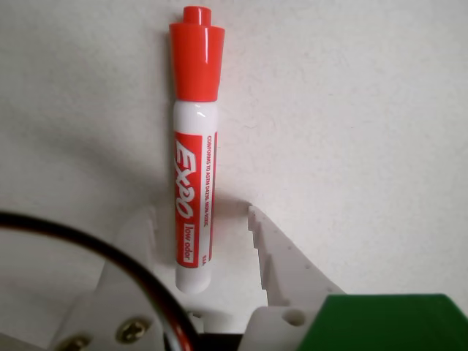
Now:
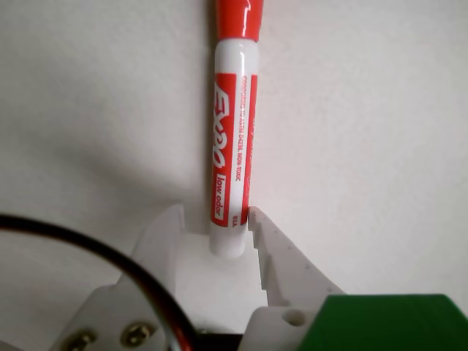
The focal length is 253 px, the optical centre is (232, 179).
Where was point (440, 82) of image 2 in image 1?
[441, 24]
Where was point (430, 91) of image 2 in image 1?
[429, 35]
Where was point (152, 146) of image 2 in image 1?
[110, 116]
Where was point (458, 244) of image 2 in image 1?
[463, 213]
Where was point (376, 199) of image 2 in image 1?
[370, 166]
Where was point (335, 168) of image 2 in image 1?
[321, 132]
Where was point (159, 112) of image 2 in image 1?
[113, 75]
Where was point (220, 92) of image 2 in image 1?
moved
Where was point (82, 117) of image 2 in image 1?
[29, 87]
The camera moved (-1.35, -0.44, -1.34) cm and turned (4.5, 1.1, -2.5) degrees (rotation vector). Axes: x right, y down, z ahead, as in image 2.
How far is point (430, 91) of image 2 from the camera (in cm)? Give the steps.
Match in image 1: (429, 35)
Lens distortion: small
With the camera's turn undone = (429, 35) rotated by (-4.5, -1.1, 2.5) degrees = (419, 70)
Shift in y = 70 - 91 = -21 px
Pixels from centre = 70 - 179 = -109 px
Depth = (focal length · move down - pixels from centre · move ahead) / shift = (253 · (-0.44) - (-109) · (-1.34)) / (-21) = (-111.32 - 146.06) / (-21) = -257.38 / (-21) = 12.3 cm
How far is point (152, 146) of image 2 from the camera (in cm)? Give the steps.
Match in image 1: (110, 116)
Lens distortion: small
With the camera's turn undone = (110, 116) rotated by (-4.5, -1.1, 2.5) degrees = (109, 131)
Shift in x = 109 - 152 = -43 px
Pixels from centre = 109 - 232 = -123 px
Depth = (focal length · move right - pixels from centre · move ahead) / shift = (253 · (-1.35) - (-123) · (-1.34)) / (-43) = (-341.55 - 164.82) / (-43) = -506.37 / (-43) = 11.8 cm
